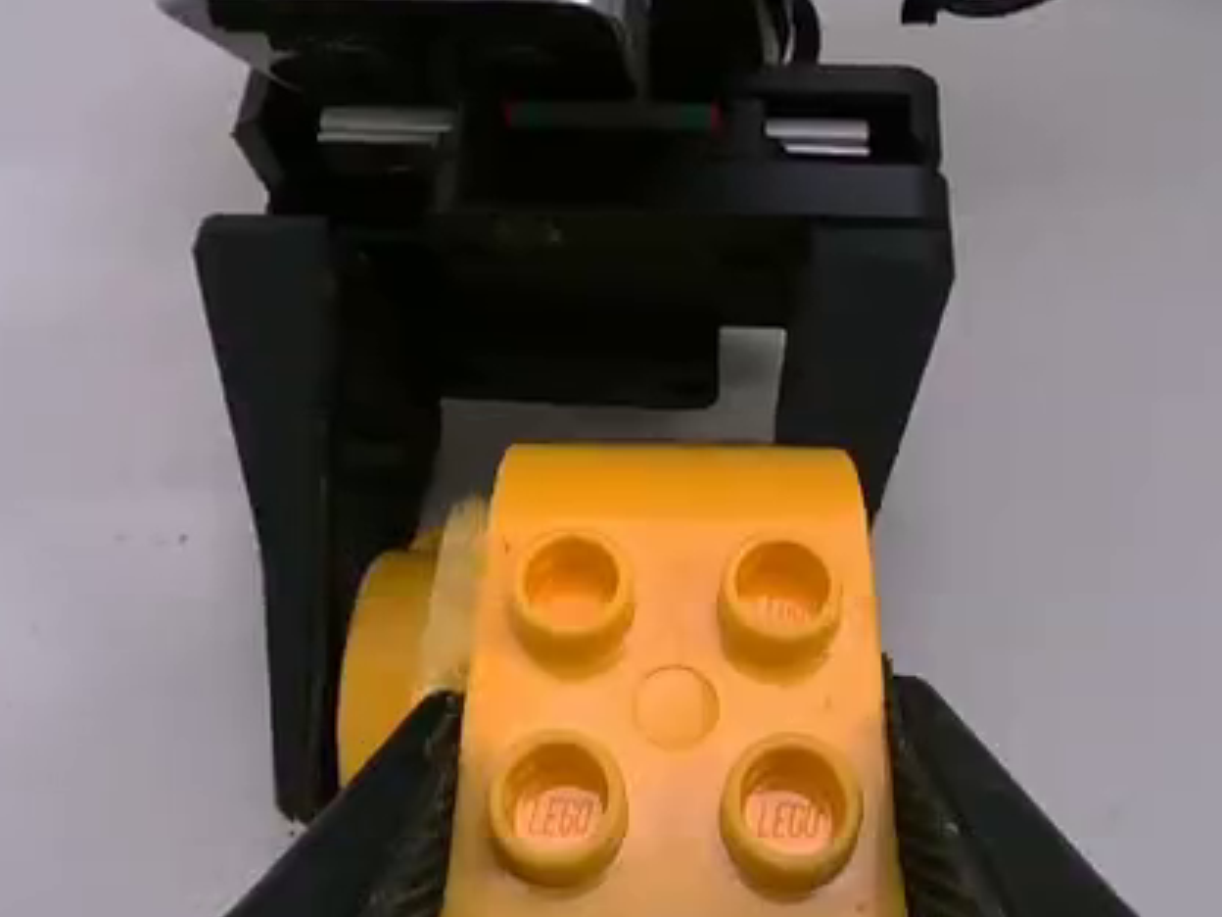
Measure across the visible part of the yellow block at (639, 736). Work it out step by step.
Real span ≈ 3.0 cm
Opposite edges: (462, 736), (882, 736)
Span in the image = 882 - 462 = 420 px
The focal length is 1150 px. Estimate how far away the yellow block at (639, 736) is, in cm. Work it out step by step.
Depth = focal length · real span / span in the image = 1150 · 3.0 / 420 = 8.2 cm
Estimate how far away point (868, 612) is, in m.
0.088
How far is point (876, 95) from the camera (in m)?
0.160
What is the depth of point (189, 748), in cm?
17.2
